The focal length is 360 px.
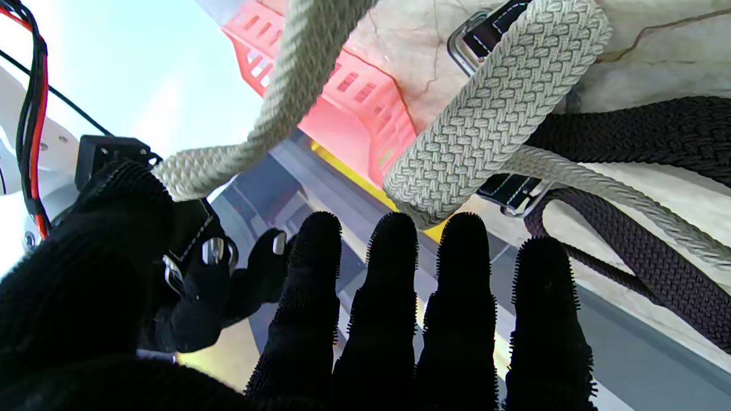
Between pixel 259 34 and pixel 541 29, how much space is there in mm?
338

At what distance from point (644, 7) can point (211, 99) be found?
101.2 cm

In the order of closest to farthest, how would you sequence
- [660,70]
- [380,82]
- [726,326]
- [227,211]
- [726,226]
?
[660,70]
[726,226]
[726,326]
[380,82]
[227,211]

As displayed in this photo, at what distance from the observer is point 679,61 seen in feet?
0.42

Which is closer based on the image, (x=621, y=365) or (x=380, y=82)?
(x=380, y=82)

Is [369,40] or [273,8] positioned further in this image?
[273,8]

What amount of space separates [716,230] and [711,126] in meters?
0.09

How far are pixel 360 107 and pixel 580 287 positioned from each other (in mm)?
359

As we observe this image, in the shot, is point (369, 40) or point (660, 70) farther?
point (369, 40)

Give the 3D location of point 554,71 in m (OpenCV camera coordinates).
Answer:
(0.077, -0.054, 0.145)

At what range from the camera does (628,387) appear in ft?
1.18

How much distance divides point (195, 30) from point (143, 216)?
94.1 cm

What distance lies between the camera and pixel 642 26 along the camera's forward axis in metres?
0.13

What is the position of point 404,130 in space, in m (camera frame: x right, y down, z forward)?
(0.042, -0.080, 0.383)

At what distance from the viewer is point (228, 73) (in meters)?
0.94

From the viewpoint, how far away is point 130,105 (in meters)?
0.89

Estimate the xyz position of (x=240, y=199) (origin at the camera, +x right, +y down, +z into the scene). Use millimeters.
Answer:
(-366, -17, 1051)

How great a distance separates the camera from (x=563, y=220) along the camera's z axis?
32.6 cm

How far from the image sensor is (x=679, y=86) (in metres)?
0.14

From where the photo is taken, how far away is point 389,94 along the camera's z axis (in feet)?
1.09

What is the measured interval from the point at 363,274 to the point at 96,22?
769 millimetres

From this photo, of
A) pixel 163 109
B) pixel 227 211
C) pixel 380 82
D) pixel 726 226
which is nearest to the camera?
pixel 726 226

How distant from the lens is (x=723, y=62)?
119 mm
